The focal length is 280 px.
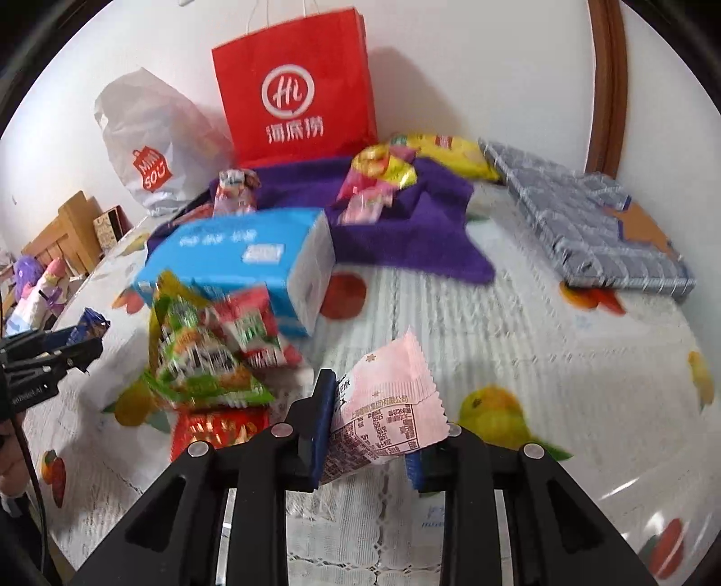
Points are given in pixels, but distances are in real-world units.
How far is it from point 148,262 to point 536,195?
0.384m

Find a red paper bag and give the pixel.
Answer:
[297,90]

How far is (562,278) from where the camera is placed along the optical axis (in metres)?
0.202

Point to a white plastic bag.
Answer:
(149,149)

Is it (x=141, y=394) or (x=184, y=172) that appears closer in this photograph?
(x=141, y=394)

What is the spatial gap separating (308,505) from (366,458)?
61 millimetres

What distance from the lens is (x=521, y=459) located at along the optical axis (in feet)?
0.205

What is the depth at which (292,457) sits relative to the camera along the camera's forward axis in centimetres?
7.0

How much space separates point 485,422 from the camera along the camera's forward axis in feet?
0.439

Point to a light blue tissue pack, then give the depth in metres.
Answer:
(238, 257), 0.162 metres

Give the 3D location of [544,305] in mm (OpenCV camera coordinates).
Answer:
(139, -1, 185)

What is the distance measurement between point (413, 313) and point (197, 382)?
0.145m

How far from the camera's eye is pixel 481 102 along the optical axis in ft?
1.199

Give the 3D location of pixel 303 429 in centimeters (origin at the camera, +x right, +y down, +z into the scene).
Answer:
(-1.9, 3.8, 7.8)

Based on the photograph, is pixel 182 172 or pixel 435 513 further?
pixel 182 172

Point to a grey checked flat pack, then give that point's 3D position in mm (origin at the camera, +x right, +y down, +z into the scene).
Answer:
(586, 221), at (257, -100, 238)

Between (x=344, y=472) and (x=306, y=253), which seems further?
(x=306, y=253)

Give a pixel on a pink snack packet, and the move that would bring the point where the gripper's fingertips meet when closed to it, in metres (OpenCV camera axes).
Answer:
(387, 414), offset (0.005, -0.005, -0.052)

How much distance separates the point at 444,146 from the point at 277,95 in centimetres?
26.5

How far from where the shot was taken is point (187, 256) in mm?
172

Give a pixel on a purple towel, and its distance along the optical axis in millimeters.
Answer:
(405, 235), 213 millimeters

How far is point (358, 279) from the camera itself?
22.4cm

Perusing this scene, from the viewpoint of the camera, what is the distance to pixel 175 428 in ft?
0.394
